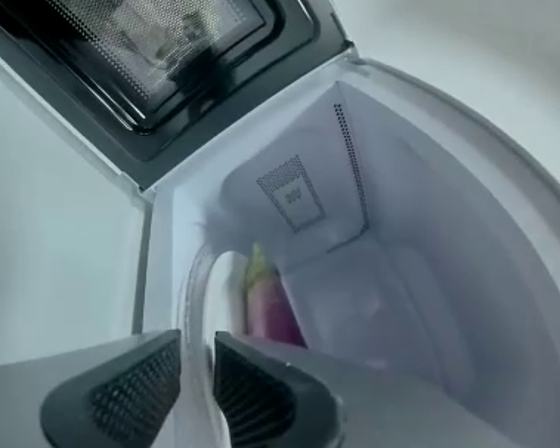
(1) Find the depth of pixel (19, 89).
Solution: 3.5 inches
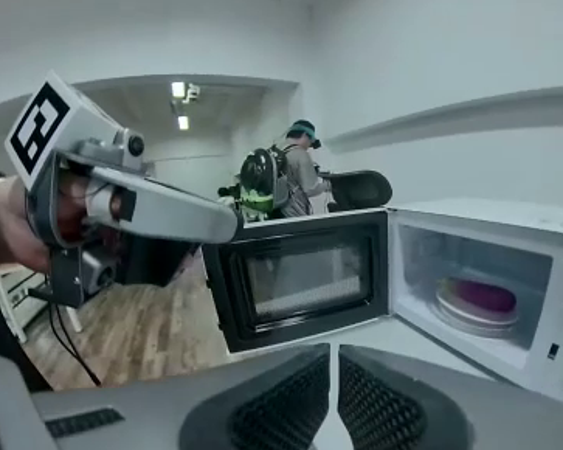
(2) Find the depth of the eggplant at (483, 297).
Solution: 12.6 inches
